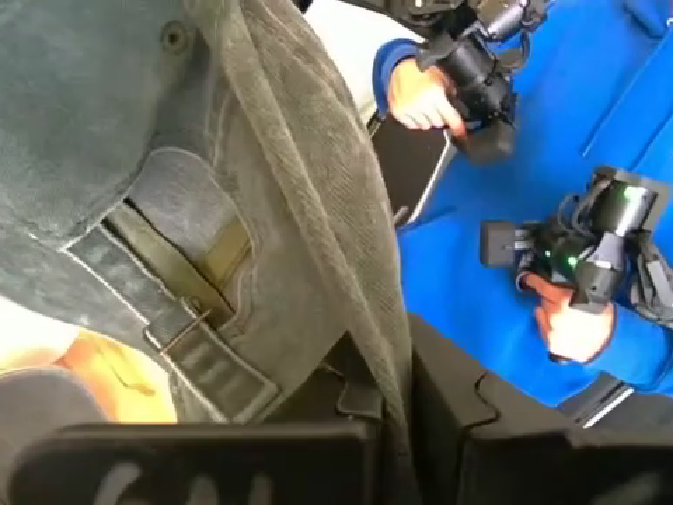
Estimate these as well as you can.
[request] How far off is point (361, 373) from whoever took this picture (inches)? Digits only.
[reply] 2.9
[request] I want to know how far point (581, 335) is from point (502, 314). In inches, please. Digits only.
[reply] 6.0
[request] distance from camera to point (414, 244) (inches)? Digits only.
[reply] 30.2
[request] Roughly how far is point (156, 439) from point (516, 299) in the actual scene (inches)? Digits only.
[reply] 27.9
[request] What's the camera's distance to point (516, 299) (inches)? Digits only.
[reply] 26.8
[request] How far does the camera sit from point (581, 335) (inches)? Digits only.
[reply] 21.5
